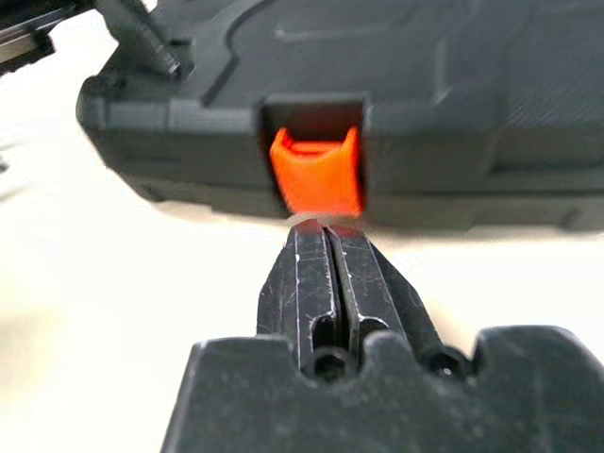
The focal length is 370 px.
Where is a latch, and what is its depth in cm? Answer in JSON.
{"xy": [316, 174], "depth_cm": 12.0}
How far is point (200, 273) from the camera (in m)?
0.157
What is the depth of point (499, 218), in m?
0.132
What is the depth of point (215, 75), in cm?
14.0
